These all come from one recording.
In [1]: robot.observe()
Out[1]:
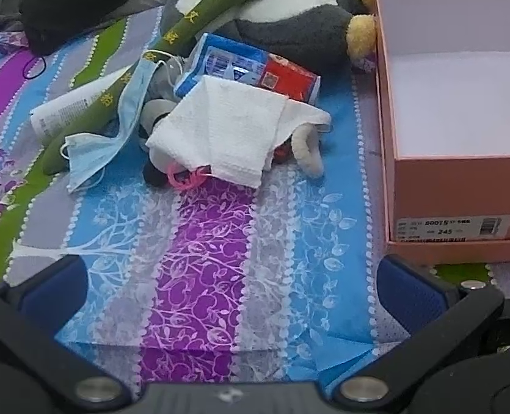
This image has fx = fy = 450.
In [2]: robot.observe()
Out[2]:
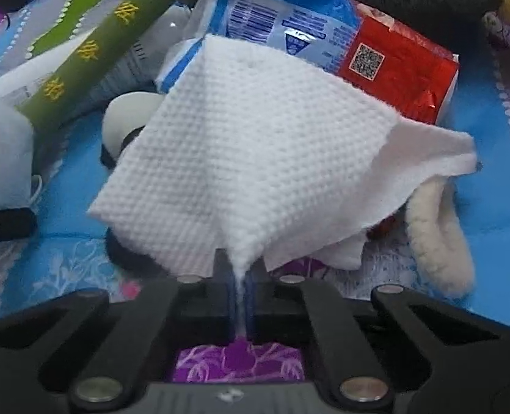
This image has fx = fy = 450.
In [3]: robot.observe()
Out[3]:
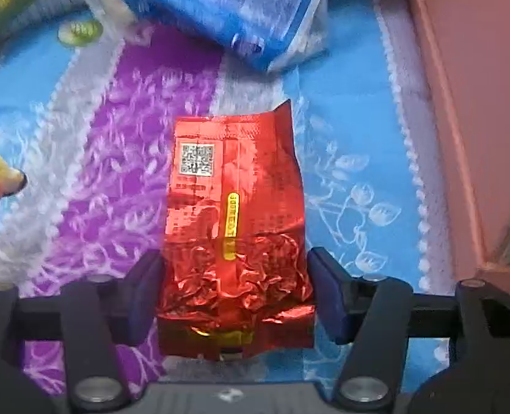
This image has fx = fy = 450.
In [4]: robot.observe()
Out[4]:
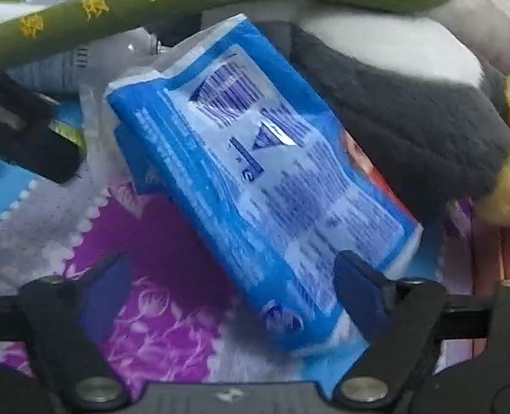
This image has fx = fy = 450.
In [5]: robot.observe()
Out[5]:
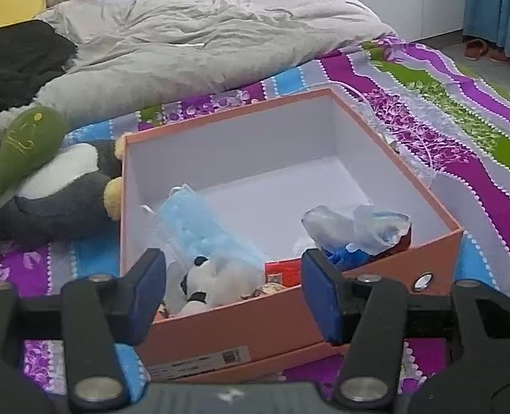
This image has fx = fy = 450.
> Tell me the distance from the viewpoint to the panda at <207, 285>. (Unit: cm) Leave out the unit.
45
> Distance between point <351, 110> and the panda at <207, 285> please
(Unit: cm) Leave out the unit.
29
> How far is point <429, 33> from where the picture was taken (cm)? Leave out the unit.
218
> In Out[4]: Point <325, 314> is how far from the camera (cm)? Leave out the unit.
20
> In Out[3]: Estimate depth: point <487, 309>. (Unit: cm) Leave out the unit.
8
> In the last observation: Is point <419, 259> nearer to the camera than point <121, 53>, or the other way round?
point <419, 259>
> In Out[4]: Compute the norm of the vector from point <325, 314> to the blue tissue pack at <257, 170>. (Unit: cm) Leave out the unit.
7
